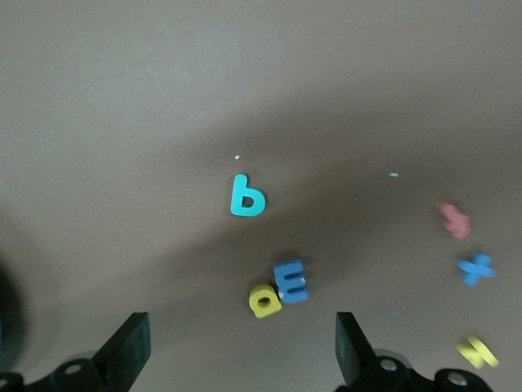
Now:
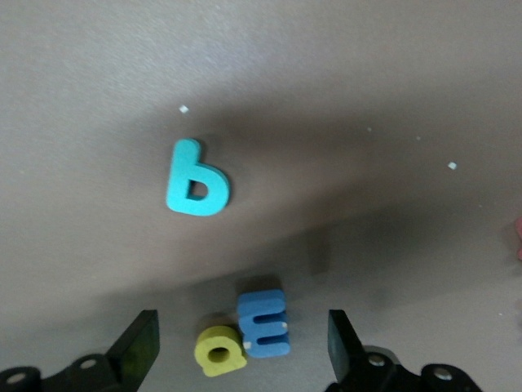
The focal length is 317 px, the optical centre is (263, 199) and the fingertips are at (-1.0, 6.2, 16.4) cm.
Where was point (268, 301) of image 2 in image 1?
[292, 264]
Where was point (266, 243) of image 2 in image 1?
[288, 229]
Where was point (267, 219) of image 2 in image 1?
[287, 215]
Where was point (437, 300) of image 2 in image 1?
[398, 256]
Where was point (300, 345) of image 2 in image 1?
[314, 293]
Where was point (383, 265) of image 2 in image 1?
[361, 236]
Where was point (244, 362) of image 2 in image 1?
[280, 306]
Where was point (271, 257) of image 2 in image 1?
[292, 238]
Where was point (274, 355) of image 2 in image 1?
[298, 301]
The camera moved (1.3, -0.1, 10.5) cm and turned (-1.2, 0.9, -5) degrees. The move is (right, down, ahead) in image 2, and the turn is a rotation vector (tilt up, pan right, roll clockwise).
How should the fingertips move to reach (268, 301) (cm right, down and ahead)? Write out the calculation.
Same point in image 1: (292, 264)
Lens distortion: small
With the camera's turn undone = (292, 264) rotated by (1.2, -0.9, 5) degrees = (281, 259)
Parallax in y = 259 − 301 = -42 px
Pixels from centre = 259 − 199 = 60 px
Depth = (focal length × move down − pixels from centre × move ahead) ÷ parallax = (317 × (-0.1) − 60 × 10.5) ÷ (-42) = (-31.7 − 630) ÷ (-42) = -661.7 ÷ (-42) = 15.8 cm
Right of the camera = (x − centre x) × depth ÷ focal length = (268 − 263) × 15.8 ÷ 317 = 0.2 cm
Down from the camera = (y − centre y) × depth ÷ focal length = (301 − 199) × 15.8 ÷ 317 = 5.1 cm
From the fingertips = (right, down, depth) − fingertips = (0.2, 5.1, 15.8) − (-1.0, 6.2, 16.4) = (1.2, -1.1, -0.6) cm
Would closing now pinch that exact spot? maybe
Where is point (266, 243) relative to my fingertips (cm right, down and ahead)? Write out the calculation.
Same point in image 1: (288, 229)
Lens distortion: small
With the camera's turn undone = (288, 229) rotated by (1.2, -0.9, 5) degrees = (281, 224)
Parallax in y = 224 − 243 = -19 px
Pixels from centre = 224 − 199 = 25 px
Depth = (focal length × move down − pixels from centre × move ahead) ÷ parallax = (317 × (-0.1) − 25 × 10.5) ÷ (-19) = (-31.7 − 262.5) ÷ (-19) = -294.2 ÷ (-19) = 15.5 cm
Right of the camera = (x − centre x) × depth ÷ focal length = (266 − 263) × 15.5 ÷ 317 = 0.1 cm
Down from the camera = (y − centre y) × depth ÷ focal length = (243 − 199) × 15.5 ÷ 317 = 2.2 cm
From the fingertips = (right, down, depth) − fingertips = (0.1, 2.2, 15.5) − (-1.0, 6.2, 16.4) = (1.1, -4.0, -0.9) cm
Would closing now pinch that exact spot? no
